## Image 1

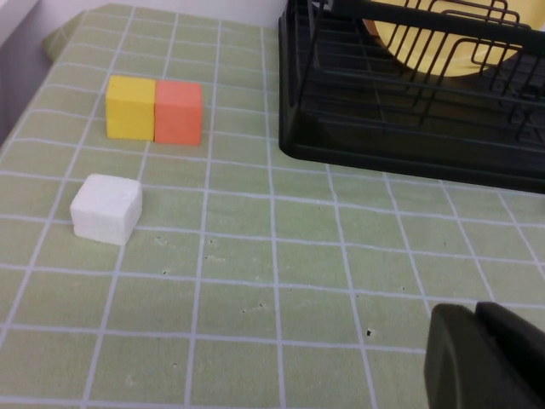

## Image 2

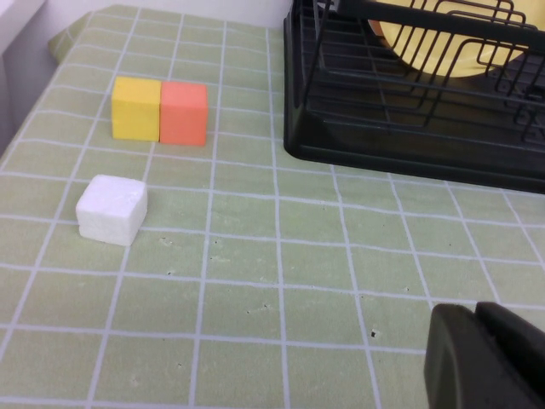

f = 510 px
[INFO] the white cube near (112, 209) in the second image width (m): 0.043
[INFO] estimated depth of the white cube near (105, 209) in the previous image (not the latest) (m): 0.318
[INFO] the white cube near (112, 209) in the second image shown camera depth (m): 0.319
